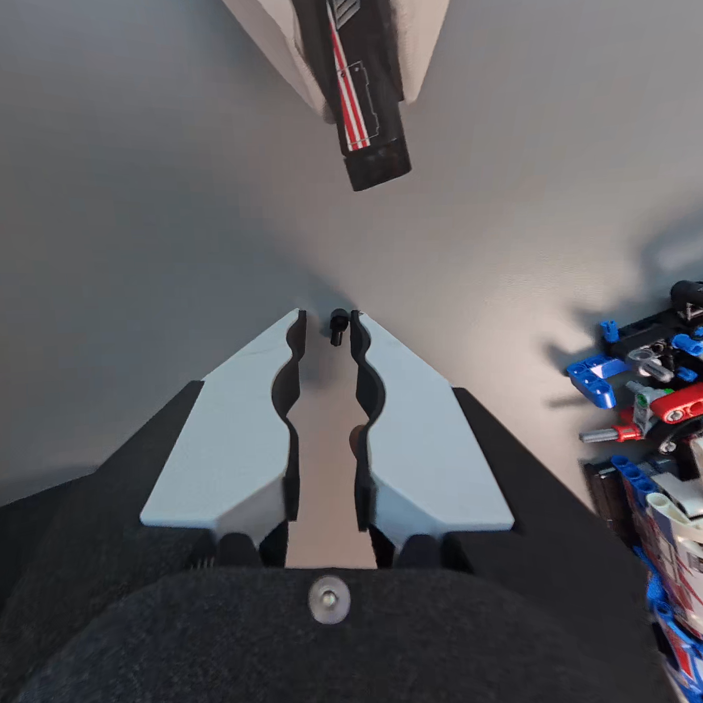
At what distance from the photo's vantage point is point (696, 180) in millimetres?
136

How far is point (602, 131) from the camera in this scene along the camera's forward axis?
0.13 metres

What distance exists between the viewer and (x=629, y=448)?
19.2 centimetres

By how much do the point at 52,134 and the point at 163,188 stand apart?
4.0cm

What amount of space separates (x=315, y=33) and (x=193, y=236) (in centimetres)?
8.8

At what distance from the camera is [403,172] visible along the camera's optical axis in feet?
0.29

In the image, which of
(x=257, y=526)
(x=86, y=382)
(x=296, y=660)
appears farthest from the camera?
(x=86, y=382)

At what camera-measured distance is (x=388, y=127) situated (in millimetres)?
82

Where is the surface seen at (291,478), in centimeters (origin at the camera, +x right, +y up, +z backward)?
(-1.2, -2.6, -7.2)

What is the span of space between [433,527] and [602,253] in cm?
13.6

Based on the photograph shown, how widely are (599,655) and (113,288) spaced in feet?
0.58

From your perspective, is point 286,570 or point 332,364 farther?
point 332,364

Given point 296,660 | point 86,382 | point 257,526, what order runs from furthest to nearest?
point 86,382 → point 257,526 → point 296,660

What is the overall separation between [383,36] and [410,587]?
9.9cm

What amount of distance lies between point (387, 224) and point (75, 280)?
13.0 centimetres

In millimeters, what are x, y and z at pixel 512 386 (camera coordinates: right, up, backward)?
(74, -16, -173)

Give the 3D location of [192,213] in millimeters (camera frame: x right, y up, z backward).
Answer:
(-62, 53, -134)

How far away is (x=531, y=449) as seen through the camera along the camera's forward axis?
0.628ft

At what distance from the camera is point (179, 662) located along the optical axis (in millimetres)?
43

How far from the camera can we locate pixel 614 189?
13.6 centimetres

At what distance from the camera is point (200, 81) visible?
11.5 centimetres
